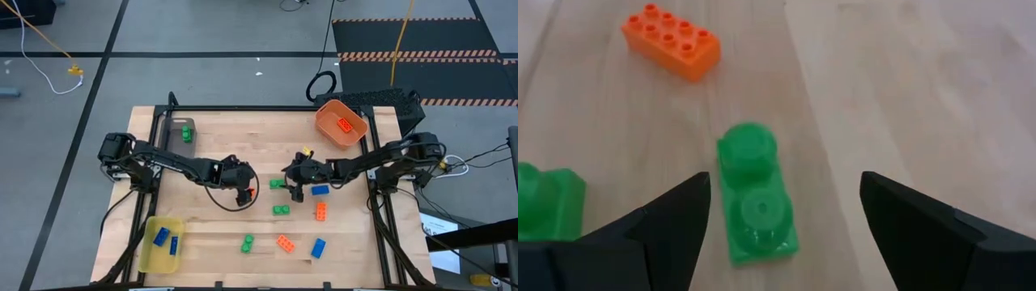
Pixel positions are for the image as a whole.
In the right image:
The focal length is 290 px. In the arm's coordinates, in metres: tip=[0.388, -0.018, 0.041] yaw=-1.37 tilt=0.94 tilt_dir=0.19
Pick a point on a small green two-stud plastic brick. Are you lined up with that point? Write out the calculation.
Small green two-stud plastic brick: pixel (754, 194)
Going straight down, the gripper lands at: (780, 194)
Offset right in the image ≈ -0.010 m
Offset up in the image ≈ -0.001 m
Image right, in the arm's axes = (cos(yaw), sin(yaw)) = (cos(-1.37), sin(-1.37)) = (0.199, -0.980)
Image up, in the arm's axes = (-sin(yaw), cos(yaw)) = (0.980, 0.199)
Move = offset right × image right + offset up × image up = -0.010 × (0.199, -0.980) + (-0.001) × (0.980, 0.199) = (-0.003, 0.010) m
Goal = tip + move = (0.388, -0.018) + (-0.003, 0.010) = (0.385, -0.008) m
Distance to move = √((-0.003)² + 0.010²) = 0.010 m
Lined up (within 0.02 m)? 0.010 < 0.02, so yes
